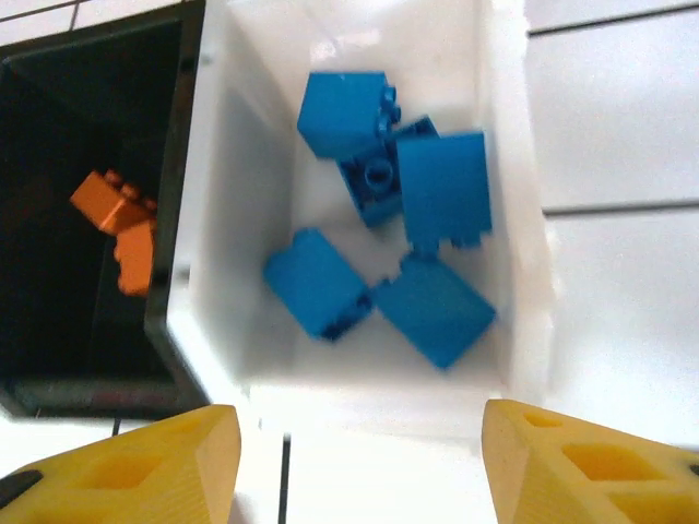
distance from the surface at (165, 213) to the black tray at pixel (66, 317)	12.1 cm
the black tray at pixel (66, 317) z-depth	23.0 cm
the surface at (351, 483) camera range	19.2 cm
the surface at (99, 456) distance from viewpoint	6.9 cm
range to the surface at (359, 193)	20.5 cm
